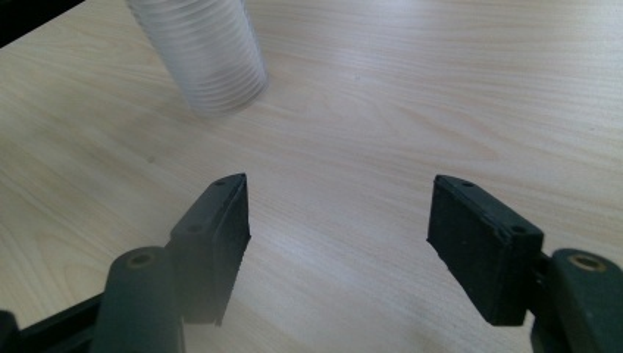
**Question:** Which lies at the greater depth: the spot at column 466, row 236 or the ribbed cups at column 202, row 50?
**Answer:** ribbed cups at column 202, row 50

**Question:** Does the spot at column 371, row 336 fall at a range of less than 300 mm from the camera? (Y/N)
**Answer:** Y

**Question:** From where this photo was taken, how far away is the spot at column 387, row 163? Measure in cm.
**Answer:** 18.3

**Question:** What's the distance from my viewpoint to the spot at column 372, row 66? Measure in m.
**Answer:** 0.242

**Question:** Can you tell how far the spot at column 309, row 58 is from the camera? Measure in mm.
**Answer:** 267

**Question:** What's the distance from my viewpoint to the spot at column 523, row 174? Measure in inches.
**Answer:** 6.4

